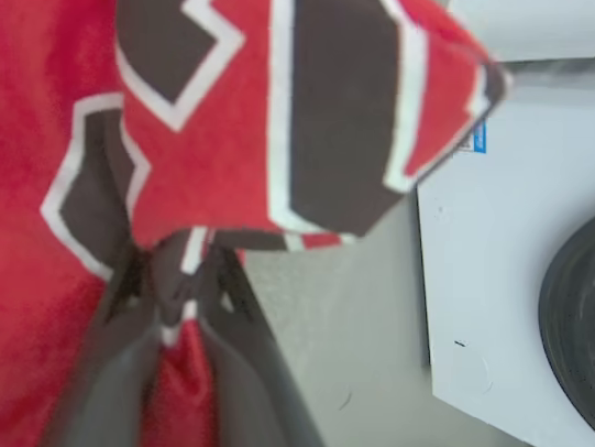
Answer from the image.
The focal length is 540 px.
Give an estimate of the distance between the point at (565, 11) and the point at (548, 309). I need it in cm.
40.5 centimetres

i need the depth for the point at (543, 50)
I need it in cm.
It's roughly 85.3 centimetres from the lens.

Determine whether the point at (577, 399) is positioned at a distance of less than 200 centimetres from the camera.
Yes

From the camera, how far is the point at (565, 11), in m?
Somewhere near 0.771 metres.

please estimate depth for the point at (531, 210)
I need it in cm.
83.4 centimetres, roughly.

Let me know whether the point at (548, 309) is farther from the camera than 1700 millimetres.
No

